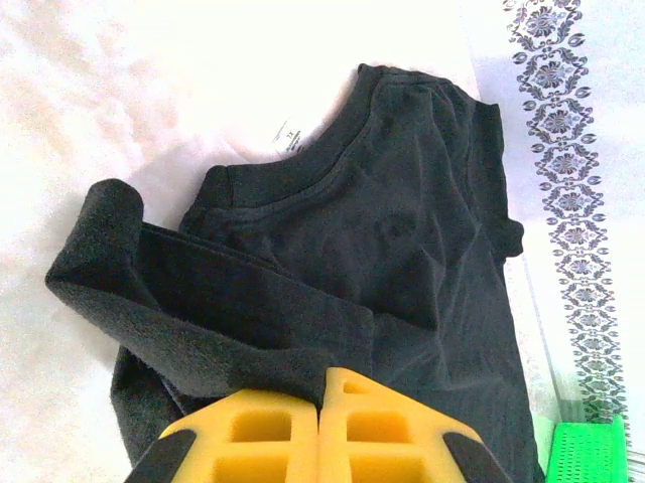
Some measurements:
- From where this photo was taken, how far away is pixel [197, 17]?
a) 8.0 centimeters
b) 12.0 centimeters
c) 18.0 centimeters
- c) 18.0 centimeters
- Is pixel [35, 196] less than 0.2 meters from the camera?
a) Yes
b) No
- a) Yes
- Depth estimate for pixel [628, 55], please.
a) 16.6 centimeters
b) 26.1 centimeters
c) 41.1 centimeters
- c) 41.1 centimeters
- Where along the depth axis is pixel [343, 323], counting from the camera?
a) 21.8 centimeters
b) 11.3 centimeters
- a) 21.8 centimeters
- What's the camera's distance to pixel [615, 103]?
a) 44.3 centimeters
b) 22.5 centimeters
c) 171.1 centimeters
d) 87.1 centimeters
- a) 44.3 centimeters
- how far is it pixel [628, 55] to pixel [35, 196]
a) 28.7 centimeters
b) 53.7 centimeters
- b) 53.7 centimeters
